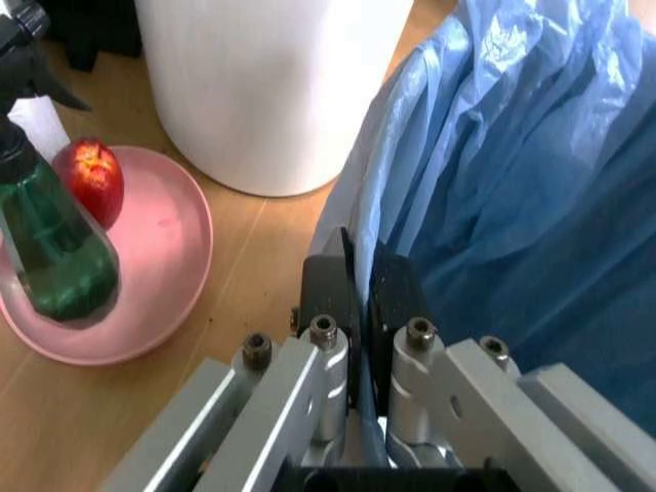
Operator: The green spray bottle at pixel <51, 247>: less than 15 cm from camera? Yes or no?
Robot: No
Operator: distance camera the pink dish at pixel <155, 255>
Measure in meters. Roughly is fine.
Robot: 0.38 m
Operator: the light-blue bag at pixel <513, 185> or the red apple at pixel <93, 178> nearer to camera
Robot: The light-blue bag
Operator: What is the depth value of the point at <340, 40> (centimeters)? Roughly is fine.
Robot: 34 cm
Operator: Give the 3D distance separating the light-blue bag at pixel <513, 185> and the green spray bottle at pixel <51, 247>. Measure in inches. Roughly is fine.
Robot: 14 in
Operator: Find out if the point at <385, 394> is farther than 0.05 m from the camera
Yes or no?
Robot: Yes
